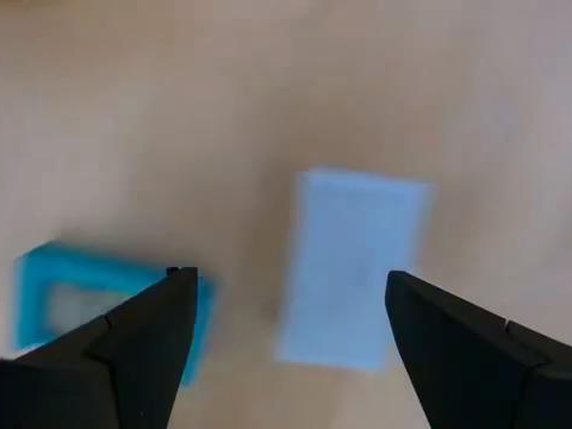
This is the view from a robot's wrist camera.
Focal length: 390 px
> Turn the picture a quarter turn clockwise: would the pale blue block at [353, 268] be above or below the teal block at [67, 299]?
below
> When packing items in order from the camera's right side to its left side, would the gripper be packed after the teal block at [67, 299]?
no
